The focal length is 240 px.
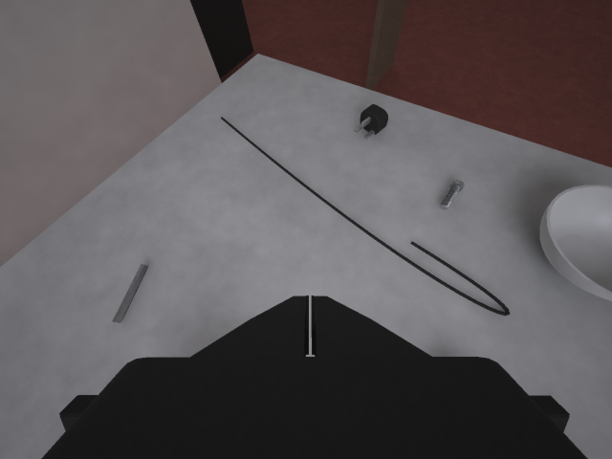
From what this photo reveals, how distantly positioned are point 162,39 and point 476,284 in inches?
29.22

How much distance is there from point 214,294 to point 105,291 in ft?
0.47

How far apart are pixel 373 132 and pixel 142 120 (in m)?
0.54

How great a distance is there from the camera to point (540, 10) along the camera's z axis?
5.794 feet

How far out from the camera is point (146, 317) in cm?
29.2

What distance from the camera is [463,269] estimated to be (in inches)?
11.49

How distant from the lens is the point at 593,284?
0.23 metres

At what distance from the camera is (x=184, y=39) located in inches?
22.39

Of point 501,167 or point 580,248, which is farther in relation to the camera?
point 501,167

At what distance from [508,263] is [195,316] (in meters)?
0.38

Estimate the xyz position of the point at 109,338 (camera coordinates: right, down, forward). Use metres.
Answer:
(-0.229, 0.127, 0.284)

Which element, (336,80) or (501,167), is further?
(336,80)

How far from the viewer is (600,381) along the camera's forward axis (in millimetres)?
235

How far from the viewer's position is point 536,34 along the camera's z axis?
163.3 centimetres

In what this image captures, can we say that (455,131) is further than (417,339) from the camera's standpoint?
Yes

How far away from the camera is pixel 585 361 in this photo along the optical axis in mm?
242

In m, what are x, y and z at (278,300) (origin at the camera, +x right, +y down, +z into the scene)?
(-0.032, 0.085, 0.290)
